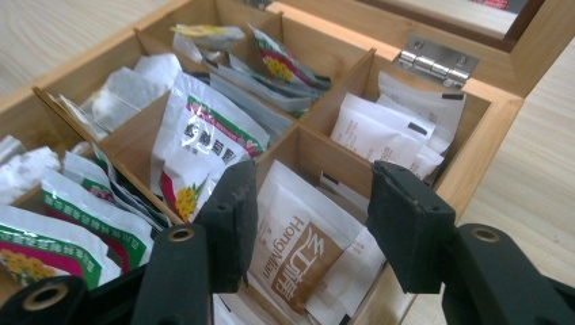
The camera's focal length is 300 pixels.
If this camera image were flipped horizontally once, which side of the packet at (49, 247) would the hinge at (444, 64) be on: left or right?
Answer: Left
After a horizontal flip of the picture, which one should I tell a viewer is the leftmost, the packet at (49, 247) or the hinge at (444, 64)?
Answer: The hinge
